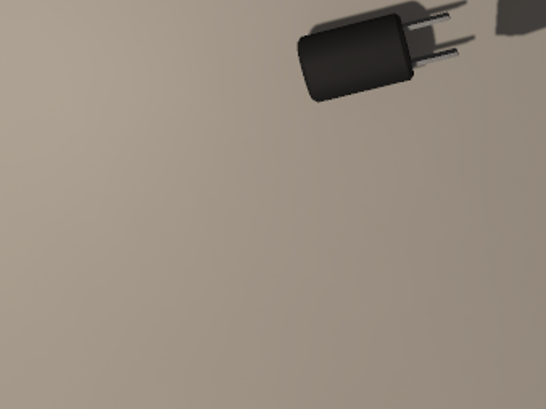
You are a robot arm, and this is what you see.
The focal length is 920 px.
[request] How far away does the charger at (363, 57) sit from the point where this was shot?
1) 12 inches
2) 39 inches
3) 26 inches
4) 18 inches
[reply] 1
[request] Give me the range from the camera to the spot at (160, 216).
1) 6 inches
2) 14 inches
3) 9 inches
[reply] 2
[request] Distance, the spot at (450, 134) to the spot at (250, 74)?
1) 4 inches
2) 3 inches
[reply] 2
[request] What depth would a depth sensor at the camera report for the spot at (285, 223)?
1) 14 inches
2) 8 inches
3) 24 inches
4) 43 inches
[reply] 1
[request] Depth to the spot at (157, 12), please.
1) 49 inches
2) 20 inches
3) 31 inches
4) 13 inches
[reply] 4
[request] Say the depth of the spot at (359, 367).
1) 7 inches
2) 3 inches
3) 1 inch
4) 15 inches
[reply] 4
